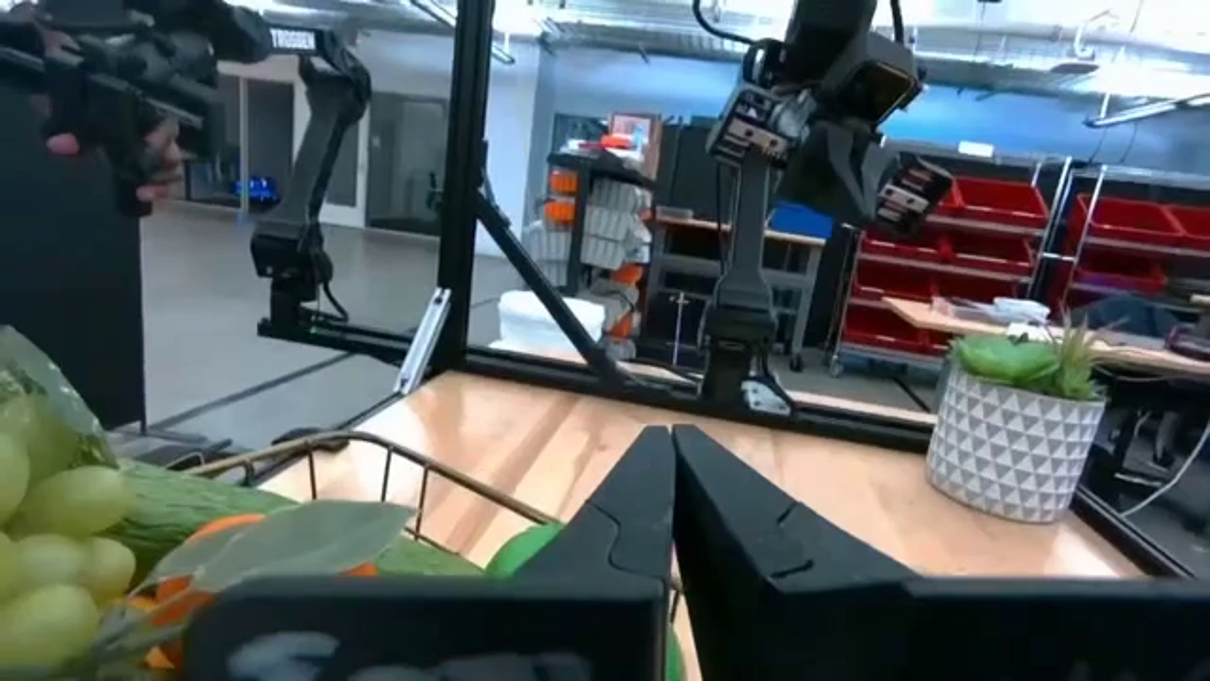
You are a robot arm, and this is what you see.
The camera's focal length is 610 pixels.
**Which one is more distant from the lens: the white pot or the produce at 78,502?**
The white pot

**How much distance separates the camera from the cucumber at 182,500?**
20.1 centimetres

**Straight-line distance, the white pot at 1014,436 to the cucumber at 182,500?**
63.5 centimetres

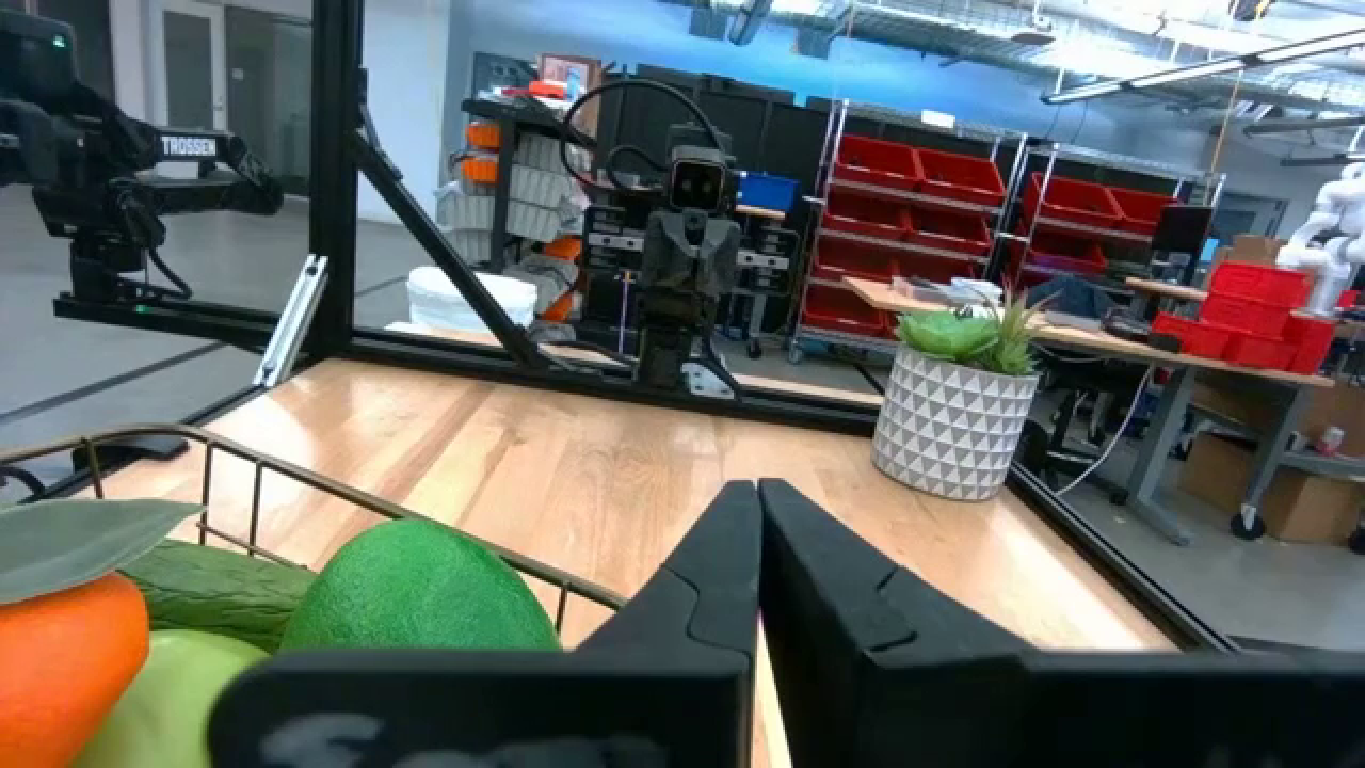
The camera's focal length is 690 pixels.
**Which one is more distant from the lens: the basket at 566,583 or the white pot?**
The white pot

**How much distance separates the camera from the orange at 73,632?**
11.8 centimetres

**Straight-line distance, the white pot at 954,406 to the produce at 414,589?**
54.8 centimetres

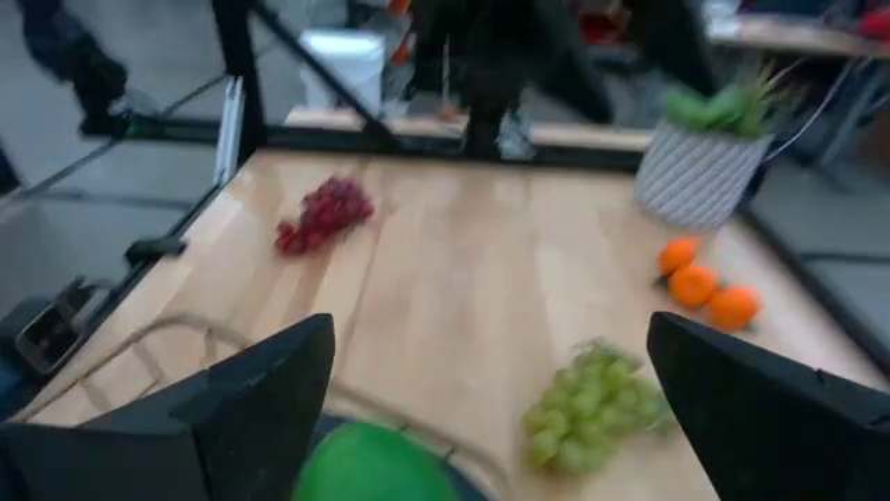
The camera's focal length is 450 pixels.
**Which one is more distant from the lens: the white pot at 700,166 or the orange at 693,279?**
The white pot

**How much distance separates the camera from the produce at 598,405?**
32.7 centimetres

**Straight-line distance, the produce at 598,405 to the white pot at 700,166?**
36.7 centimetres

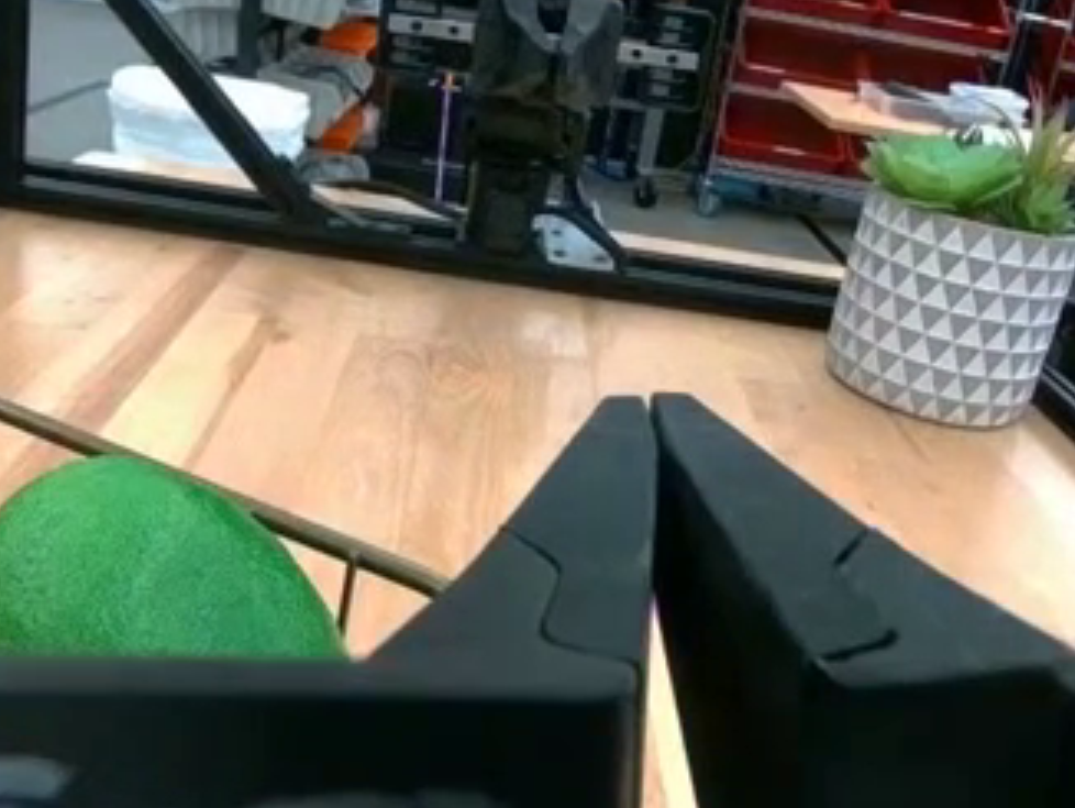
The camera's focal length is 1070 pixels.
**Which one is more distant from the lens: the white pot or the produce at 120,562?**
The white pot

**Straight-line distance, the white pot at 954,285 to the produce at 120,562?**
54.8 centimetres

